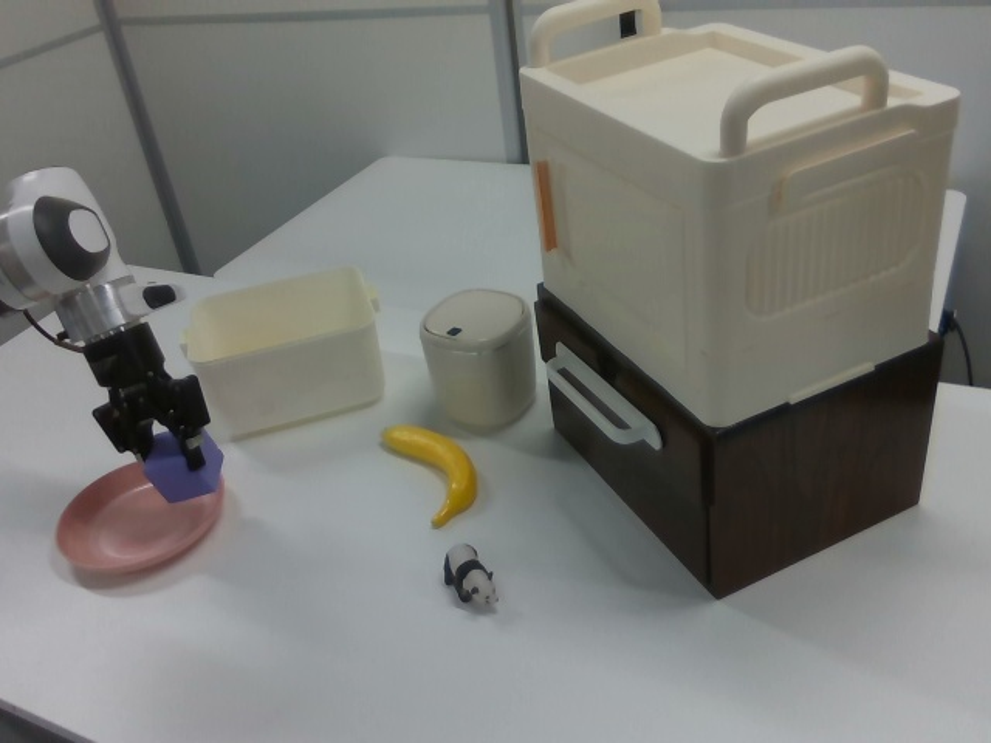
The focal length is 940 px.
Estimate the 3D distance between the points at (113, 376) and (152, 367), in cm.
4.1
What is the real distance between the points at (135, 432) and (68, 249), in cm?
24.2
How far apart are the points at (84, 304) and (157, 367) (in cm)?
10.0
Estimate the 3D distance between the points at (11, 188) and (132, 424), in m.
0.279
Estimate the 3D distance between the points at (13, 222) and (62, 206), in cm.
4.7
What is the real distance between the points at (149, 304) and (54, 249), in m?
0.142
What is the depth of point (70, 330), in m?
1.006
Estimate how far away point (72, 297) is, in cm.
98.9
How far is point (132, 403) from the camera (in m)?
1.050
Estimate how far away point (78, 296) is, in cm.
98.8
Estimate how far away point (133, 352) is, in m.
1.017
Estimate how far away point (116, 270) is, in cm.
101.1
